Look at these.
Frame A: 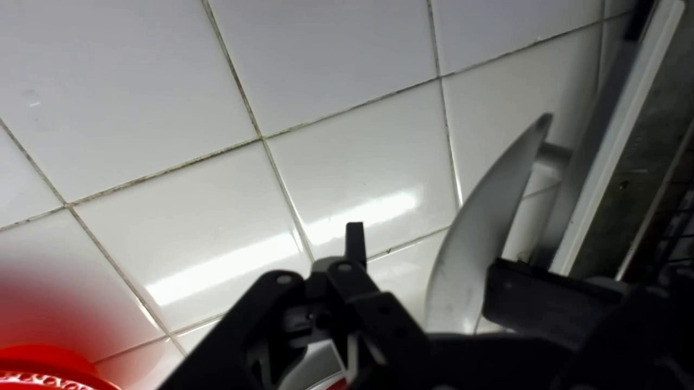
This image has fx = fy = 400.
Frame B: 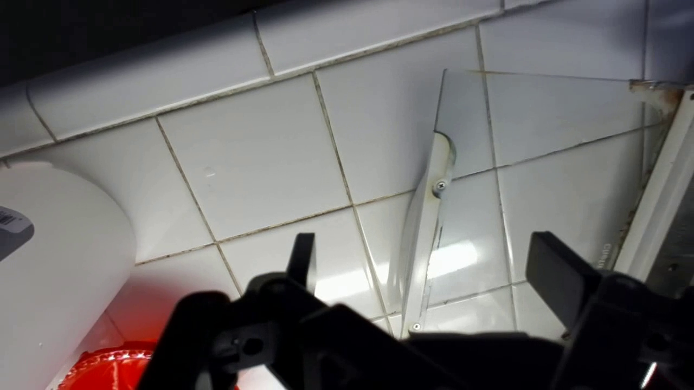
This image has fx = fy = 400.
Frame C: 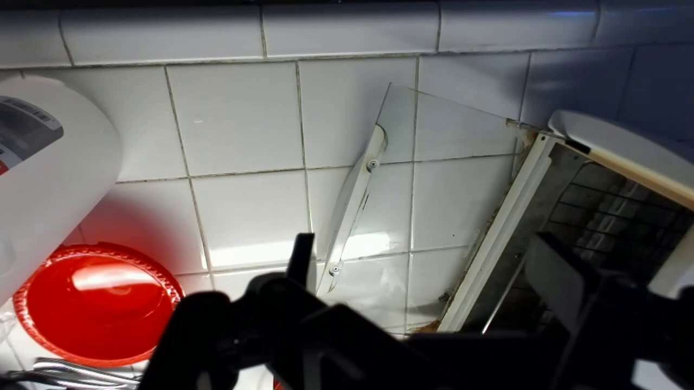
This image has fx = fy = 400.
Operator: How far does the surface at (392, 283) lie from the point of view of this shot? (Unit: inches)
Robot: About 18.8 in
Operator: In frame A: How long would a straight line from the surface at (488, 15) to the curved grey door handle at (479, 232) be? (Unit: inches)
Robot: About 5.5 in
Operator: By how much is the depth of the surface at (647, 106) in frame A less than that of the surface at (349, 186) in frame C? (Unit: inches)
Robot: 7.1 in
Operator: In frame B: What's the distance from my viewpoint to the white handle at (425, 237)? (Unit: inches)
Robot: About 12.2 in
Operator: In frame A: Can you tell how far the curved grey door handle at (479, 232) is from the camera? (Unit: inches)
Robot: About 6.3 in
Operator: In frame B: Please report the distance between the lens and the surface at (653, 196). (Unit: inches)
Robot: About 11.0 in
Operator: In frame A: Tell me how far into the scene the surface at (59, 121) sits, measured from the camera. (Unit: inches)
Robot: About 7.8 in
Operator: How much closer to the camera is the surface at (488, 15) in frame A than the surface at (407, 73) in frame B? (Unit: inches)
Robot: 1.6 in
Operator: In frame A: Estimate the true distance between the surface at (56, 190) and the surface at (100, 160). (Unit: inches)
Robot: About 1.2 in
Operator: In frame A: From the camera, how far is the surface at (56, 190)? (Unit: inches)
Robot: About 8.4 in
